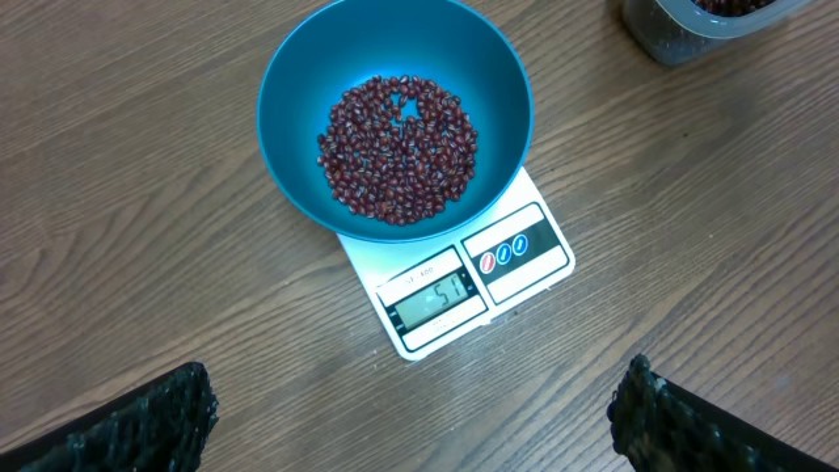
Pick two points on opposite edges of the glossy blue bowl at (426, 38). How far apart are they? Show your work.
Real span ≈ 16.8 cm
Opposite edges: (257, 121), (534, 121)
Span in the image = 534 - 257 = 277 px
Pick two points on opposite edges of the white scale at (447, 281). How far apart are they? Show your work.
Real span ≈ 15.2 cm
Opposite edges: (371, 301), (549, 212)
Span in the image = √((549 - 371)² + (301 - 212)²) = 199 px
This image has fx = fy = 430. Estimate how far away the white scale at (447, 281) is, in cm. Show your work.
Distance = focal length × real span / span in the image = 430 × 15.2 / 199 = 32.8 cm
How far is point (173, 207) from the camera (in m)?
0.35
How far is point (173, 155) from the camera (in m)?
0.36
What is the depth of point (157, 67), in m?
0.38
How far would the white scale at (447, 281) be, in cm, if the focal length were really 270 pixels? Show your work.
Distance = focal length × real span / span in the image = 270 × 15.2 / 199 = 20.6 cm
